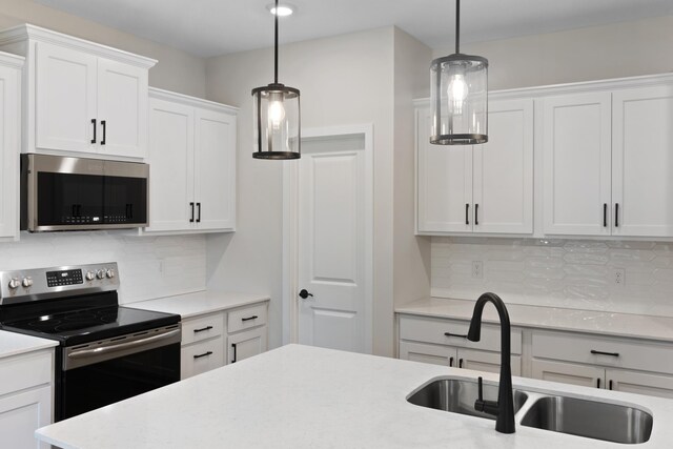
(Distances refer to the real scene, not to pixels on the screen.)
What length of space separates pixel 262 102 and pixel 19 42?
1.72 metres

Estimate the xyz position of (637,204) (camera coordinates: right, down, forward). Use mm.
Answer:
(1734, -115, 3258)

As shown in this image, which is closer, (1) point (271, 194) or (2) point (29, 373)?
(2) point (29, 373)

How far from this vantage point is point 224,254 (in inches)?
175

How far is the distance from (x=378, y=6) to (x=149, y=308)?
2347mm

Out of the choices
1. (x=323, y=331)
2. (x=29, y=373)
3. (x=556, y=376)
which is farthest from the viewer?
(x=323, y=331)

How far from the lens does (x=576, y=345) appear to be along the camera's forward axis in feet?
10.4

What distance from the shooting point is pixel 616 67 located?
3.60 m

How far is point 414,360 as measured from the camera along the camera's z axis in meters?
3.64

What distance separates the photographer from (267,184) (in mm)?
4203

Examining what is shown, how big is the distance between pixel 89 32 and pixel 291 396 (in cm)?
287

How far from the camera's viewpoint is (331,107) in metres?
3.89

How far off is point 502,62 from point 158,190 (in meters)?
2.51

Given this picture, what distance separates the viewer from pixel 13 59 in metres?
2.81

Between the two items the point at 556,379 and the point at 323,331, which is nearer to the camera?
the point at 556,379

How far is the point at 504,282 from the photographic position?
157 inches

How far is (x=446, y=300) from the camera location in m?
4.10

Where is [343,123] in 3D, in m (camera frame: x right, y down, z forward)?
(0.05, -0.69, 3.84)

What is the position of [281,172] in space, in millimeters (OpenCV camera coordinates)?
(-402, -375, 4125)

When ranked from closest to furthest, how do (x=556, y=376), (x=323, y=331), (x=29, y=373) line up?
(x=29, y=373), (x=556, y=376), (x=323, y=331)

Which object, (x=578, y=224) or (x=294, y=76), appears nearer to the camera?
(x=578, y=224)

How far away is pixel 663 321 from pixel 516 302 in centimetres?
90

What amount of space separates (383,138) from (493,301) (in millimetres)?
2228
